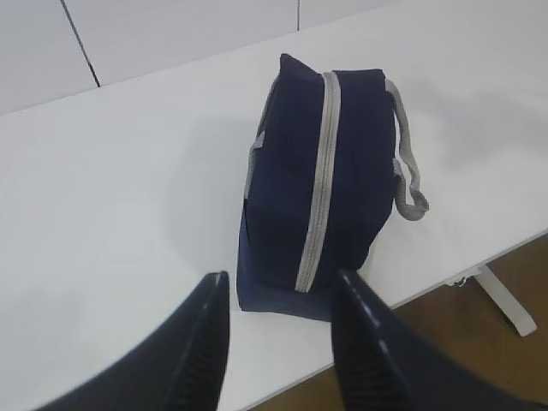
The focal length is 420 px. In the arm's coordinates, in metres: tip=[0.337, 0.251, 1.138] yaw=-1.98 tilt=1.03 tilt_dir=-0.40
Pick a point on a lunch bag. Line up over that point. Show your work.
Lunch bag: pixel (325, 171)
Going straight down, the gripper lands: below the image
Offset right in the image: about 0.037 m
Offset up in the image: about 0.186 m
Image right, in the arm's axes = (cos(yaw), sin(yaw)) = (cos(-1.98), sin(-1.98)) = (-0.398, -0.917)
Image up, in the arm's axes = (-sin(yaw), cos(yaw)) = (0.917, -0.398)
Move = offset right * image right + offset up * image up = 0.037 * (-0.398, -0.917) + 0.186 * (0.917, -0.398) = (0.156, -0.108) m
Target = tip + move = (0.337, 0.251) + (0.156, -0.108) = (0.493, 0.143) m
Distance to move = sqrt(0.156^2 + (-0.108)^2) = 0.190 m
Already lined up (within 0.02 m)? 0.190 >= 0.02, so no
